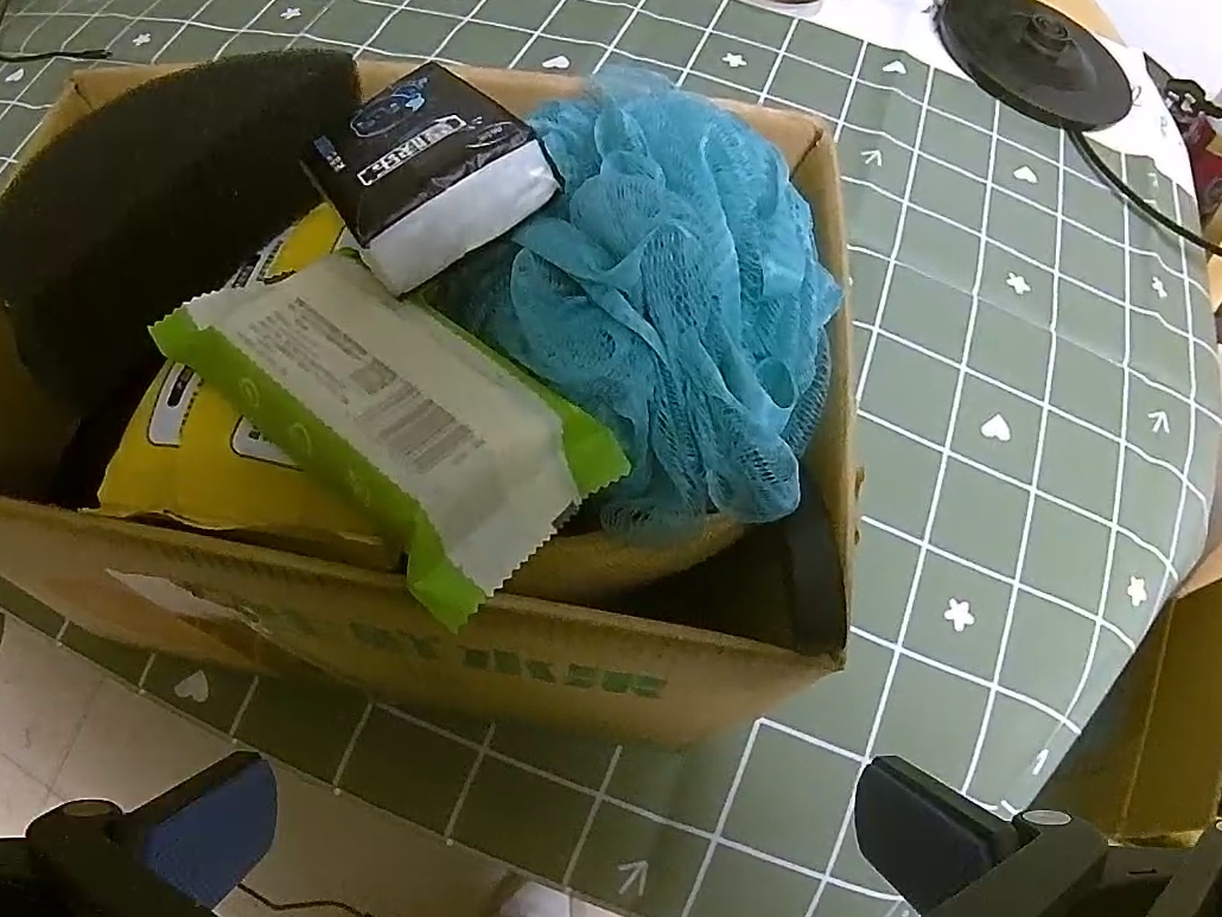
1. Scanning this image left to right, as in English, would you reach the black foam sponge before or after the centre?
before
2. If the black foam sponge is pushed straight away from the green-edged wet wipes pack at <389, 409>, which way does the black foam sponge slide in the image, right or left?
left
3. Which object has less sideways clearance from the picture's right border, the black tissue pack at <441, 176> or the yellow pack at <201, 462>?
the black tissue pack
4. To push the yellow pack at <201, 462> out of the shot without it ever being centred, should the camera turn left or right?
right
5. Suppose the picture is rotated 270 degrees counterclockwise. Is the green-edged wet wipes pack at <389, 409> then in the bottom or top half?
top
